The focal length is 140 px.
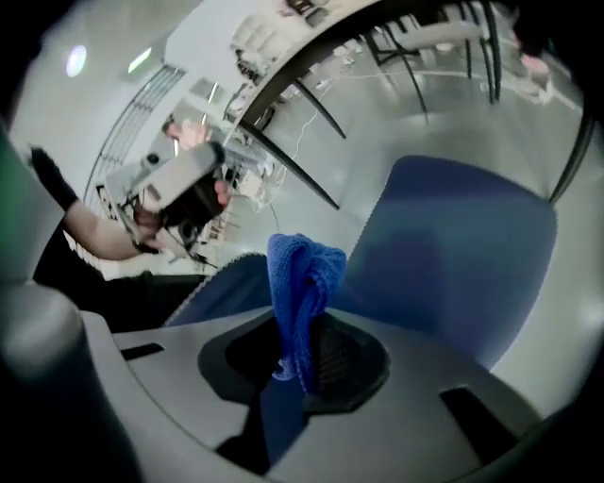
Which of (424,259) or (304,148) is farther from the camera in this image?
(304,148)

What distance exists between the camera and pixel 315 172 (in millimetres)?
1210

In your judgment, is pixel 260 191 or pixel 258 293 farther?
pixel 260 191

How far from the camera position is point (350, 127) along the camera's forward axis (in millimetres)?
995

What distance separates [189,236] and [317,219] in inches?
38.03

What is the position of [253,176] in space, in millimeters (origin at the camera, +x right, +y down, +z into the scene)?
(-723, -943, 2056)

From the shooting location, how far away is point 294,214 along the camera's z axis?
131.8cm

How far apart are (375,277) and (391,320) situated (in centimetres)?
9.1

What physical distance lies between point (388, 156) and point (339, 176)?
373 millimetres

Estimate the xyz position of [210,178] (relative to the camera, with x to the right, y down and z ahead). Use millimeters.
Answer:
(-114, -75, 157)

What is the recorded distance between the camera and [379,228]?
0.29 m

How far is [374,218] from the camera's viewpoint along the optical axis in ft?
1.02

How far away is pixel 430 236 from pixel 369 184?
2.338 feet

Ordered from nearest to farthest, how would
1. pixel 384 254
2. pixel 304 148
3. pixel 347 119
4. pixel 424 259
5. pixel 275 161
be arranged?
pixel 424 259, pixel 384 254, pixel 347 119, pixel 304 148, pixel 275 161

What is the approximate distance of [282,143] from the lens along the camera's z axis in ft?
6.20

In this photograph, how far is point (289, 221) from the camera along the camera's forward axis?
136.2 cm

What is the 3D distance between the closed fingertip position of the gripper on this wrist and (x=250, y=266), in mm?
140

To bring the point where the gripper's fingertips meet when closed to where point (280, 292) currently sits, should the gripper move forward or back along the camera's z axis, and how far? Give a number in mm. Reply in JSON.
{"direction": "back", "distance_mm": 20}

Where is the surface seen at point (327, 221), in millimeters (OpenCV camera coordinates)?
(195, -118, 1011)

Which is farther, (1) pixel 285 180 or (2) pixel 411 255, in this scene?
(1) pixel 285 180

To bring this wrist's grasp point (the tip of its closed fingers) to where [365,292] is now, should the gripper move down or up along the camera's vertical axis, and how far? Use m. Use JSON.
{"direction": "down", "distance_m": 0.067}

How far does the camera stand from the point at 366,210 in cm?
79.5

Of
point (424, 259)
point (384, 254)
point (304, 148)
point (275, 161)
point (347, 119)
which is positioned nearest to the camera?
point (424, 259)

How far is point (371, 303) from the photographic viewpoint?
26.2cm

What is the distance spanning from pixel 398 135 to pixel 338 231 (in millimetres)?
759

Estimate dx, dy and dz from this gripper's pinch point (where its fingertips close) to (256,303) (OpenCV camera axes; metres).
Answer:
(-0.062, 0.051, 0.101)

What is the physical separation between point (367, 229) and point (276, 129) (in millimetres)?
2908
